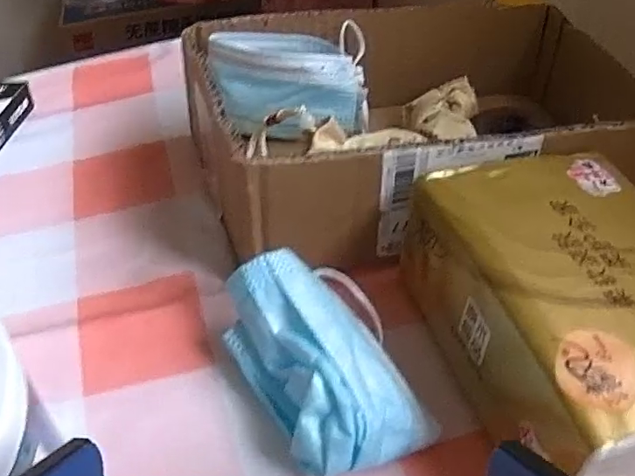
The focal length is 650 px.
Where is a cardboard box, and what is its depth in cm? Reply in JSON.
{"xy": [336, 209], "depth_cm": 26.2}
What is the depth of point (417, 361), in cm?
26.0
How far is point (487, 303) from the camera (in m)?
0.214
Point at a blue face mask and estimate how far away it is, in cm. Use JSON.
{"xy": [326, 378], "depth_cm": 21.4}
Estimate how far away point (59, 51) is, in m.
1.171
